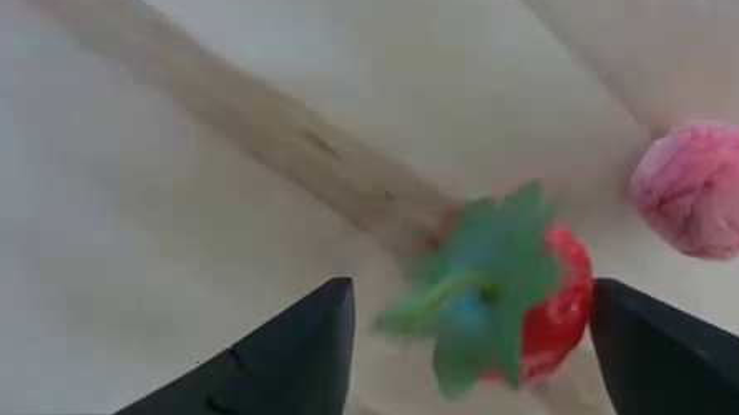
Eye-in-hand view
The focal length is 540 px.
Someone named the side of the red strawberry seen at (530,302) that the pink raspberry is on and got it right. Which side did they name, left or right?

right

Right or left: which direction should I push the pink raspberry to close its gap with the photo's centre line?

left

